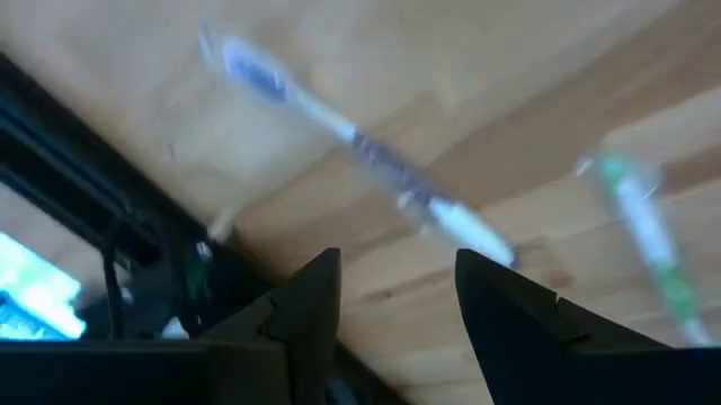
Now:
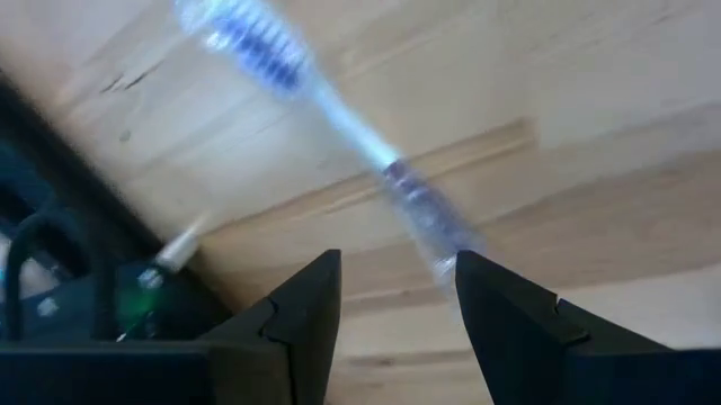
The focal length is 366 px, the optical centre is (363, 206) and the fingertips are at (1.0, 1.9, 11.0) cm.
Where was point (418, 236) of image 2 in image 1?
[384, 185]
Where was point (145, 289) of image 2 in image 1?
[202, 263]
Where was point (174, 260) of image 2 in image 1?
[218, 239]
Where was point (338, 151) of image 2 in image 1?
[317, 135]
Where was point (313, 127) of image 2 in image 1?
[298, 122]
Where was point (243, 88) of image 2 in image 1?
[248, 103]
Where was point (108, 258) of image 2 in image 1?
[173, 244]
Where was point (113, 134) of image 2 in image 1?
[163, 150]
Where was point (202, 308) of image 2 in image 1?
[243, 277]
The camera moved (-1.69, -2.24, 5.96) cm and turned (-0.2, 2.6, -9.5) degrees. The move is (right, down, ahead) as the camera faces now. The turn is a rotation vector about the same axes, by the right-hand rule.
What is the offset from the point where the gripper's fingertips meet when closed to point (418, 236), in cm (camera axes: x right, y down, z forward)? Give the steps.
Same point in image 1: (384, 185)
Lens distortion: small
Without the rotation = (384, 185) rotated by (0.2, -2.6, 9.5) degrees = (371, 186)
Shift in y = 186 - 236 = -50 px
Pixels from centre = 186 - 206 = -20 px
Depth = (focal length * move down - pixels from centre * move ahead) / shift = (366 * (-2.24) - (-20) * 5.96) / (-50) = (-819.84 - (-119.2)) / (-50) = -700.64 / (-50) = 14.0 cm
Right of the camera = (x - centre x) * depth / focal length = (418 - 363) * 14.0 / 366 = 2.1 cm
Down from the camera = (y - centre y) * depth / focal length = (236 - 206) * 14.0 / 366 = 1.1 cm
Offset = (right, down, depth) - fingertips = (2.1, 1.1, 14.0) - (1.0, 1.9, 11.0) = (1.1, -0.8, 3.0) cm
If I closed now, would that point be between the fingertips? no
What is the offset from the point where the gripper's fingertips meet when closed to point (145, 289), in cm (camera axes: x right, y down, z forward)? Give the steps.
Same point in image 1: (202, 263)
Lens distortion: small
Without the rotation = (202, 263) rotated by (0.2, -2.6, 9.5) degrees = (175, 234)
Shift in y = 234 - 289 = -55 px
Pixels from centre = 234 - 206 = 28 px
Depth = (focal length * move down - pixels from centre * move ahead) / shift = (366 * (-2.24) - 28 * 5.96) / (-55) = (-819.84 - 166.88) / (-55) = -986.72 / (-55) = 17.9 cm
Right of the camera = (x - centre x) * depth / focal length = (145 - 363) * 17.9 / 366 = -10.7 cm
Down from the camera = (y - centre y) * depth / focal length = (289 - 206) * 17.9 / 366 = 4.1 cm
Offset = (right, down, depth) - fingertips = (-10.7, 4.1, 17.9) - (1.0, 1.9, 11.0) = (-11.7, 2.2, 6.9) cm
If I closed now, would that point be between the fingertips? no
